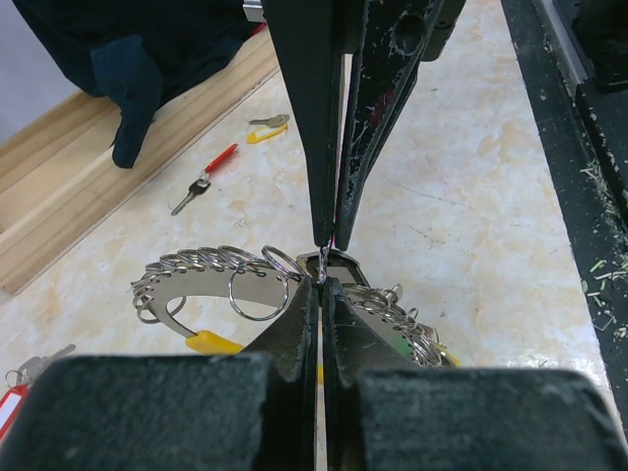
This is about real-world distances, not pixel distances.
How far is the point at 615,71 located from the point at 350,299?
354 mm

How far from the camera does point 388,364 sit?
0.08 meters

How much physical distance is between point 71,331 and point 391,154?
33.2 cm

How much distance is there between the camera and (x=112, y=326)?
13.42 inches

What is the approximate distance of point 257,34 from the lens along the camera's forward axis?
1.669 ft

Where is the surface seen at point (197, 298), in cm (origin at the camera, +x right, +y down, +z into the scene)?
(-9.8, 5.3, 33.2)

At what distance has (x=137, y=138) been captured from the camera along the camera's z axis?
0.40 meters

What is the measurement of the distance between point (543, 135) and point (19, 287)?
53.2 centimetres

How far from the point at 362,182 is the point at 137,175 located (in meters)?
0.40

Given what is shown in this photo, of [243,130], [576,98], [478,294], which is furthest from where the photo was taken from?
[243,130]

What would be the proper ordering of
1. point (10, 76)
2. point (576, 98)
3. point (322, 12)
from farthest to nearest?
point (10, 76), point (576, 98), point (322, 12)

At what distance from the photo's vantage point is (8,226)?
1.613 feet

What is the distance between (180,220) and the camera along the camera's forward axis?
0.40 metres

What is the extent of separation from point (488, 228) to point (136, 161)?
37.3 cm

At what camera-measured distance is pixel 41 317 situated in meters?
0.38

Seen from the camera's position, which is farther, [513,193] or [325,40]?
[513,193]

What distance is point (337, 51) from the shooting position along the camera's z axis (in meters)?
0.10

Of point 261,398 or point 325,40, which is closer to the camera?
point 261,398

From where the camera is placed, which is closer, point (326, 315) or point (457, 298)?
point (326, 315)

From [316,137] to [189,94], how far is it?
1.317ft

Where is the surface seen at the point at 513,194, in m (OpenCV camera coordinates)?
(0.154, -0.031, 0.303)

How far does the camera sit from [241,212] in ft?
1.26

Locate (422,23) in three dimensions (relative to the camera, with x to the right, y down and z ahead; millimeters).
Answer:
(26, -51, 95)
